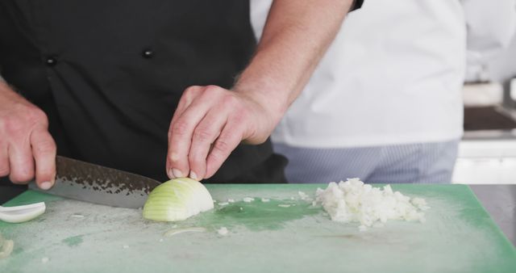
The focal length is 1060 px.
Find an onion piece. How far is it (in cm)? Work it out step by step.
Pixel: (177, 200)
Opposite edges: (143, 207), (209, 193)
Size in pixels = √((209 - 143)² + (207 - 193)²) = 67 px
Real size ≈ 7.8 cm
Depth = focal length · real size / size in pixels = 1060 · 7.8 / 67 = 123.4 cm
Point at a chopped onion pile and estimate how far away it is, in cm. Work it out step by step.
Pixel: (368, 203)
Opposite edges: (316, 197), (429, 207)
Size in pixels = √((429 - 316)² + (207 - 197)²) = 113 px
Real size ≈ 13.0 cm
Depth = focal length · real size / size in pixels = 1060 · 13.0 / 113 = 121.9 cm
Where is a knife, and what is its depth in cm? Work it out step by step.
Pixel: (98, 183)
Opposite edges: (29, 183), (151, 190)
Size in pixels = √((151 - 29)² + (190 - 183)²) = 122 px
Real size ≈ 15.4 cm
Depth = focal length · real size / size in pixels = 1060 · 15.4 / 122 = 133.8 cm
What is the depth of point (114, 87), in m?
1.450
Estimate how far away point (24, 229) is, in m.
1.231
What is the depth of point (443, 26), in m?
1.724
